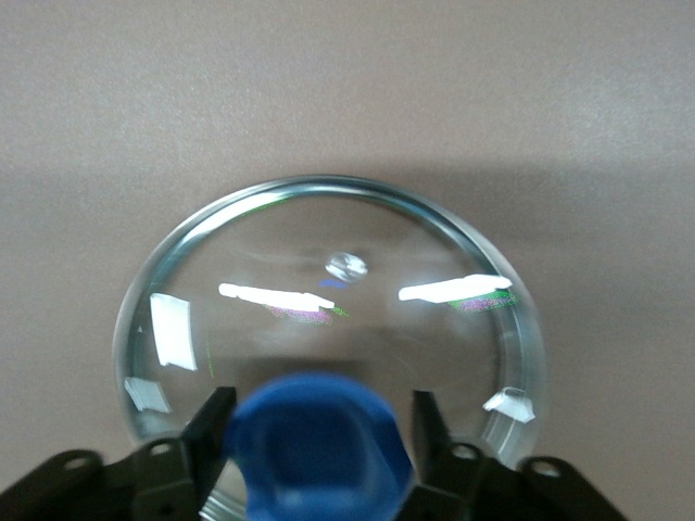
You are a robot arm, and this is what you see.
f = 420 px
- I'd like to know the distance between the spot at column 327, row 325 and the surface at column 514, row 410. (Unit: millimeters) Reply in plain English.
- A straight line from the spot at column 327, row 325 to the surface at column 514, row 410 would be 92 millimetres long.
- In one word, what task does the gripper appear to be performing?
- Grasping
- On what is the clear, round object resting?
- A plain greyish-brown surface
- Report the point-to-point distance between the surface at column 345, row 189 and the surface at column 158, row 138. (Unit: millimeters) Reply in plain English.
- A string stretched from the surface at column 345, row 189 to the surface at column 158, row 138 would measure 73 millimetres.
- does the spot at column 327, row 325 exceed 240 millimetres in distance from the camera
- No.
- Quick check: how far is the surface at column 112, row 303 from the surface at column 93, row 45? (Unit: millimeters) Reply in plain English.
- The actual distance between the surface at column 112, row 303 and the surface at column 93, row 45 is close to 97 millimetres.
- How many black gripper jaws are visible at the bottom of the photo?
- There are two black gripper jaws visible.
